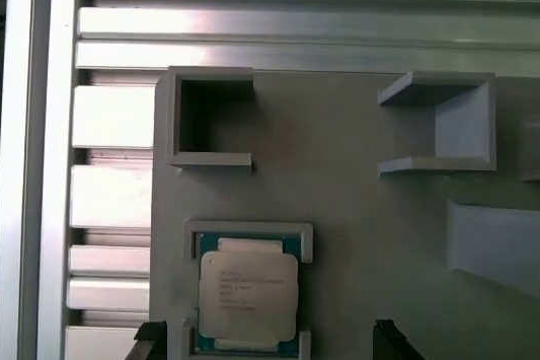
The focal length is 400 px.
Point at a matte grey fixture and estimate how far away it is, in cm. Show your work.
Position in the image: (460, 99)
Opposite edges: (436, 72), (436, 169)
Size in pixels = 169 - 72 = 97 px
True size ≈ 3.8 cm
Depth = focal length · true size / size in pixels = 400 · 3.8 / 97 = 15.7 cm
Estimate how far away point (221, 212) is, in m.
0.191
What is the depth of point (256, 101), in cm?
19.4
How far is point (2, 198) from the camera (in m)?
0.200
